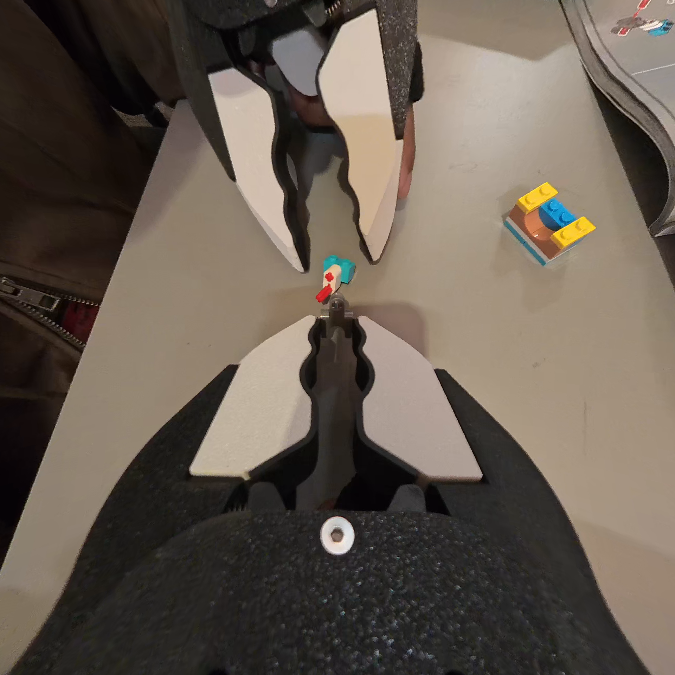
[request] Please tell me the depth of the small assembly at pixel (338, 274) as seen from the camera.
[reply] 15.7 centimeters.
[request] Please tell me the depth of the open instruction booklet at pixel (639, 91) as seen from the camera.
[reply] 14.5 centimeters.
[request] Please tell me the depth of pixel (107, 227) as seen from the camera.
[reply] 22.4 centimeters.
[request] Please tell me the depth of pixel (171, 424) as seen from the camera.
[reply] 7.3 centimeters.
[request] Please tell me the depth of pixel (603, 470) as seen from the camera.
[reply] 12.4 centimeters.
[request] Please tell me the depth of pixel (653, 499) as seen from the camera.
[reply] 11.9 centimeters.
